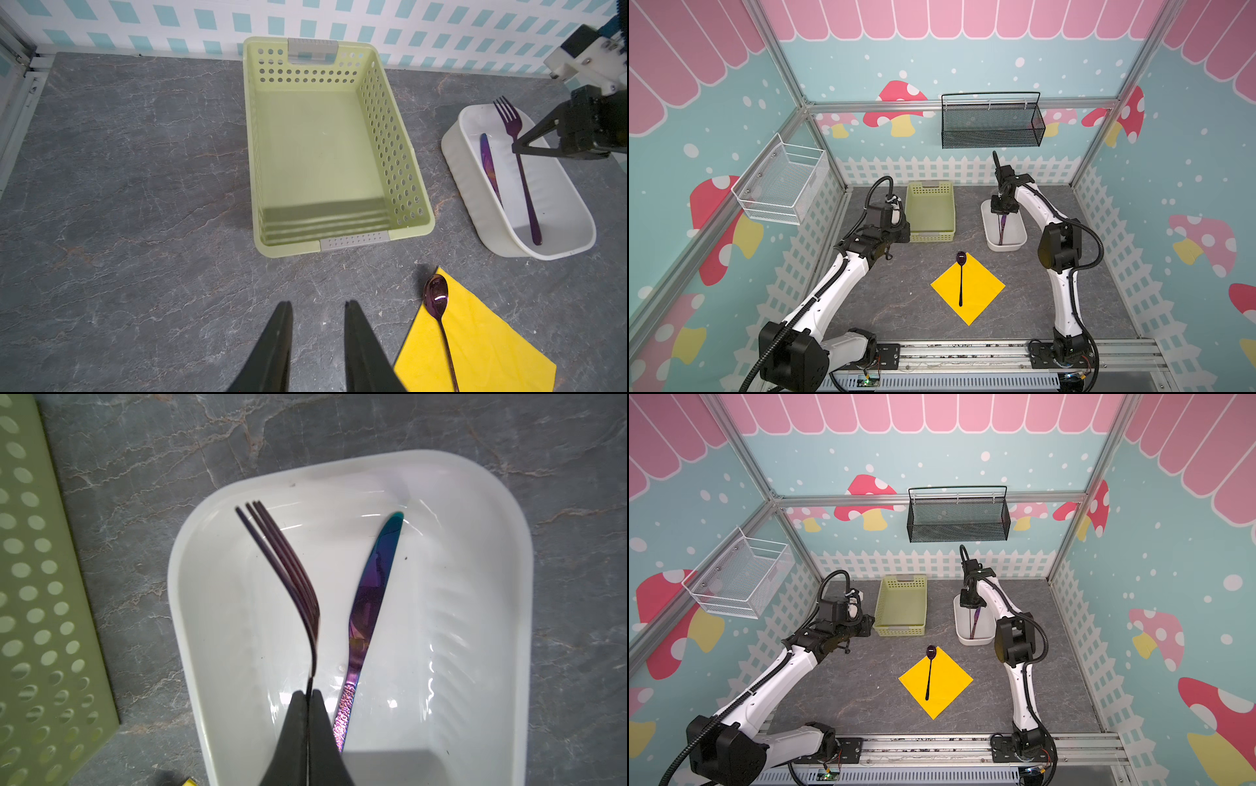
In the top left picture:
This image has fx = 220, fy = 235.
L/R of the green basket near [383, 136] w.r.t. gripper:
Right
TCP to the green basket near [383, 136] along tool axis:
28.3 cm
